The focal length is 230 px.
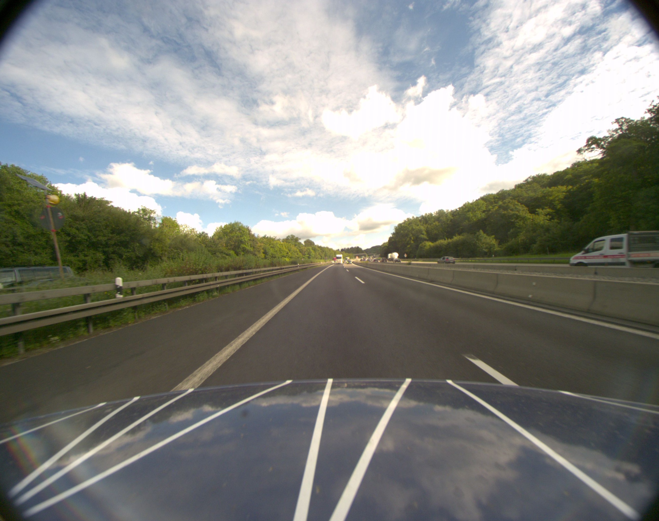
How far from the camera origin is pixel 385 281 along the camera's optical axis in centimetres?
1712

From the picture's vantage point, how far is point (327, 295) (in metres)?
11.3

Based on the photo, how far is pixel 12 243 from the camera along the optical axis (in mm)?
18712

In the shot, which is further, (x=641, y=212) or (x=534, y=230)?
(x=534, y=230)

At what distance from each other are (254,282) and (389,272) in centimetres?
1609

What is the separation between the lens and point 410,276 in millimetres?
20064

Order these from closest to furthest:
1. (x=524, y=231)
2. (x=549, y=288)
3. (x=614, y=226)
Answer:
(x=549, y=288)
(x=614, y=226)
(x=524, y=231)

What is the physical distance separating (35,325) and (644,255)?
22.7 metres

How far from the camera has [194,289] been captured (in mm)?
9770

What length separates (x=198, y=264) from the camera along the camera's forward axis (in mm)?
10590

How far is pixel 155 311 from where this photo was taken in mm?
8070

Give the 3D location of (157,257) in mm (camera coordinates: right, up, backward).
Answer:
(-24871, 739, -33150)

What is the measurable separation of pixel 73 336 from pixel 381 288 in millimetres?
11825

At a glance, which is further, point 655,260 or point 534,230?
point 534,230

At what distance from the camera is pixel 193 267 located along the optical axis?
10685 millimetres

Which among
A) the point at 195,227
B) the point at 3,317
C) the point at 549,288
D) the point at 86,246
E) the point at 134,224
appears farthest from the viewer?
the point at 195,227

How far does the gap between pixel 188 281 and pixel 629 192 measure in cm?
5432

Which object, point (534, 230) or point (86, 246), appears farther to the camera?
point (534, 230)

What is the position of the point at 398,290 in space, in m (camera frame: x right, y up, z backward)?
(3.53, -1.42, -12.17)

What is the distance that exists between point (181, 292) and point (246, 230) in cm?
5819

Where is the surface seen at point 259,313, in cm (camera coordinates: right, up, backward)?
(-236, -167, -770)

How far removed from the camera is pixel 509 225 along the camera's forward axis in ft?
212

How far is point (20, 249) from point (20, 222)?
9.33ft
